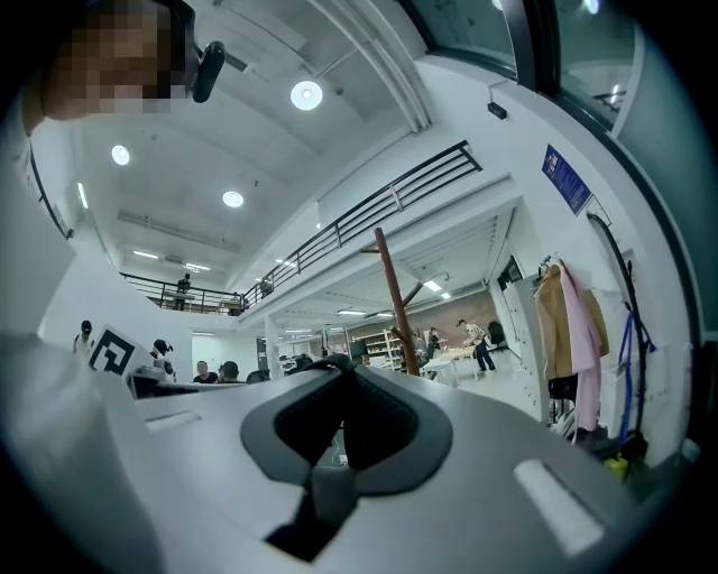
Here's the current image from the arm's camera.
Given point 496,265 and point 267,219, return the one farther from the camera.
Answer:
point 267,219
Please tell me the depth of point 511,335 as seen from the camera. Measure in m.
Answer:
around 4.61 m
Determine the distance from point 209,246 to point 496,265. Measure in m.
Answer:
around 10.10 m
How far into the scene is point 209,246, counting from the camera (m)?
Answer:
around 5.77 m
